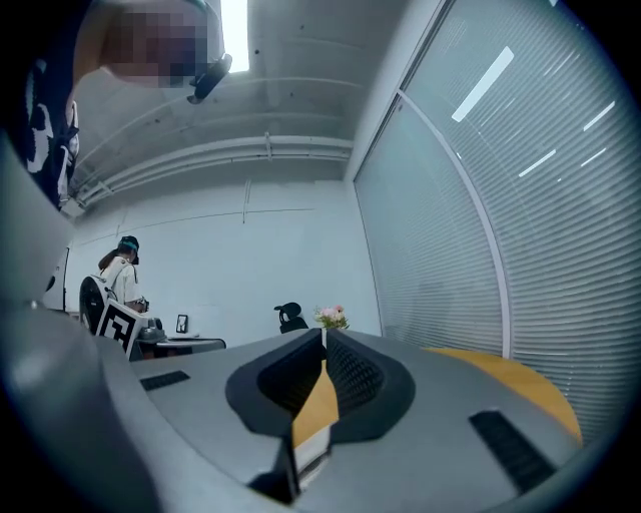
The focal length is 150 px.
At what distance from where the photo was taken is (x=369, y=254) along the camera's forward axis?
157.6cm

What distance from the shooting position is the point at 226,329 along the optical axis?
139.2 cm

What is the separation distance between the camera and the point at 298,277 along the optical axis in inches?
64.98

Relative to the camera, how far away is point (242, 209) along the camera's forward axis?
180.1 cm

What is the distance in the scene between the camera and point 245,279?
5.159ft

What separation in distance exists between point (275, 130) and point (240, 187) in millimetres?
1110

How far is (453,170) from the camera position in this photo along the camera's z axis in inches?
22.24

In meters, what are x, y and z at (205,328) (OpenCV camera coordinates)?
(-1.300, 0.816, 1.349)

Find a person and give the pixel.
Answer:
(120, 276)

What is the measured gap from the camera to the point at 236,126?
176.0 cm

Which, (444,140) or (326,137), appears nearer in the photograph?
(444,140)

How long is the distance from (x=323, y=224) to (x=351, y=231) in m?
0.364

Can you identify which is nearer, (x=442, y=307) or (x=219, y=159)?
(x=442, y=307)

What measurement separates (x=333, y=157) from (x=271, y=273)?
65.68 inches

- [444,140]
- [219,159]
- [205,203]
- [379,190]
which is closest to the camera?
[444,140]

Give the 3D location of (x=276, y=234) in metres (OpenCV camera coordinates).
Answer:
(-0.545, -0.241, 1.765)

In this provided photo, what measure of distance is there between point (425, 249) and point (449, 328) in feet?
1.567

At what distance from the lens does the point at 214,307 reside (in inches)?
56.46
